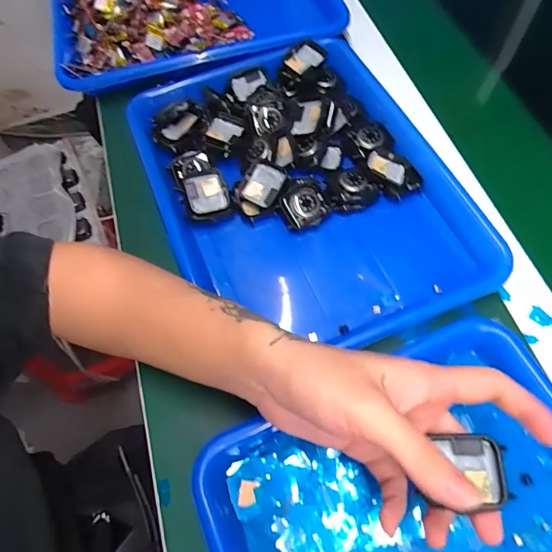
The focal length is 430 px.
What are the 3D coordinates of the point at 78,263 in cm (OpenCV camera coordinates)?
(-14.9, -1.0, 32.1)

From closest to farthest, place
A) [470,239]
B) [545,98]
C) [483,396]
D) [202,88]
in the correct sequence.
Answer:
[483,396]
[470,239]
[202,88]
[545,98]

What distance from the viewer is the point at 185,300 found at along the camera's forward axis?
11.16 inches

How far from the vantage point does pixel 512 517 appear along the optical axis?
278 millimetres

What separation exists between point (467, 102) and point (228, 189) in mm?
835

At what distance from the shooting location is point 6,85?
1260 mm

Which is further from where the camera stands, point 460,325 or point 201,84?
point 201,84

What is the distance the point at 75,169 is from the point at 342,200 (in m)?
0.66

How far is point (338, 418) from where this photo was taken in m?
0.21

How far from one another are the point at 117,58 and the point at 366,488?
49.8cm

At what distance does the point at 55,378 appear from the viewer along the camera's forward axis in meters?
0.93

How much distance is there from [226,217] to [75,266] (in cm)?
13.4

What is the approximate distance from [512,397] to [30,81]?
1.48 meters

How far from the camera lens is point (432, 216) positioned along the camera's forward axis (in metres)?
0.39

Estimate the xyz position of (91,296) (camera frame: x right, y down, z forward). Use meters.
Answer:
(-0.133, 0.015, 0.309)

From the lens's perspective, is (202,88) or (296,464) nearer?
(296,464)

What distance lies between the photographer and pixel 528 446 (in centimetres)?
29.4

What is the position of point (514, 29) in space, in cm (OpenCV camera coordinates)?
(45.8, -47.4, 81.9)

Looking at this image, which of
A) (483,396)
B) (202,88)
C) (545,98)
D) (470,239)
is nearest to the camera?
(483,396)

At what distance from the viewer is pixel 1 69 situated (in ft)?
4.02

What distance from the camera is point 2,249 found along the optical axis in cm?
31.7

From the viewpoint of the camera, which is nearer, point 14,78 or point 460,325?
point 460,325

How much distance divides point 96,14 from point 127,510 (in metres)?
0.54
